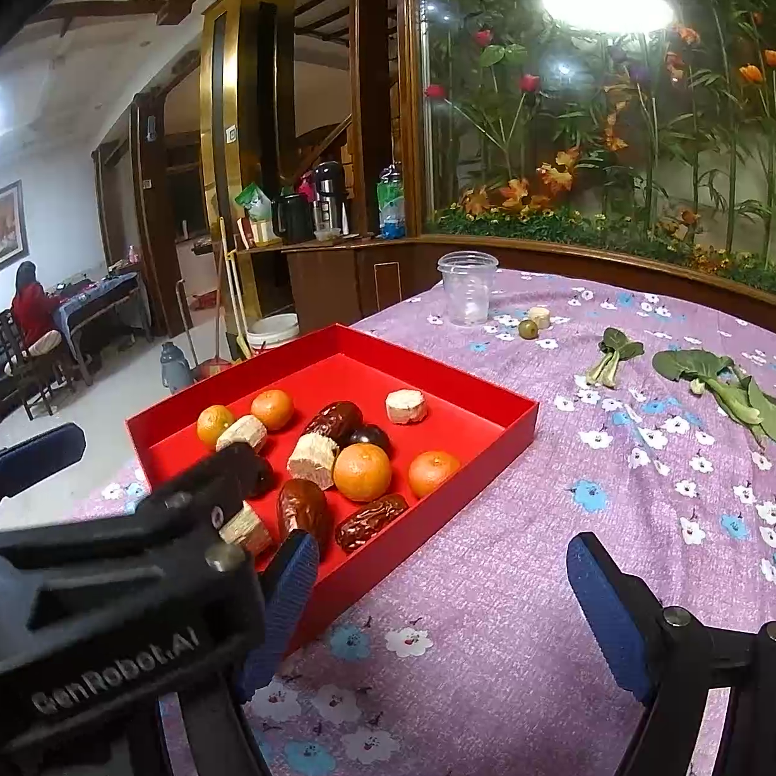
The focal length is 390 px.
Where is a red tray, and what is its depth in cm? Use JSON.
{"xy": [477, 420], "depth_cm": 29.8}
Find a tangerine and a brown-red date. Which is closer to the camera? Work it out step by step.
Tangerine: pixel (360, 475), depth ≈ 21.7 cm
Brown-red date: pixel (371, 518), depth ≈ 19.2 cm
Depths: 19.2 < 21.7
Closer to the camera: brown-red date
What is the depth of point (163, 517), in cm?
6.1
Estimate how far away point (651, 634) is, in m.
0.067
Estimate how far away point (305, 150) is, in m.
1.652
